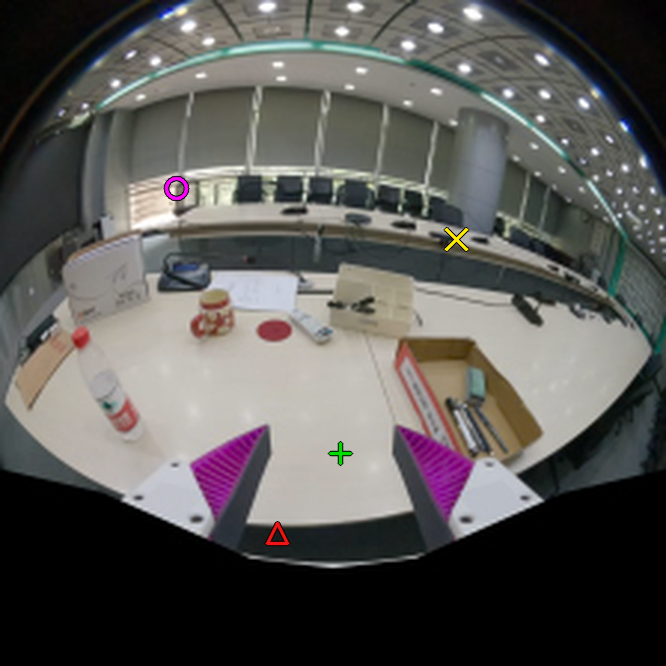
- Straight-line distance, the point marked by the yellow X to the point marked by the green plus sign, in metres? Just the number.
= 2.1
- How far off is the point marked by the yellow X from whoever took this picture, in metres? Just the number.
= 1.9
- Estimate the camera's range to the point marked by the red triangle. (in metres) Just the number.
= 0.9
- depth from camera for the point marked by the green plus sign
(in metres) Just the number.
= 0.4
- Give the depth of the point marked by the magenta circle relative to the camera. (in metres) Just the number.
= 3.6
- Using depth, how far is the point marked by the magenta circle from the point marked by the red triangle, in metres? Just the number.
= 5.2
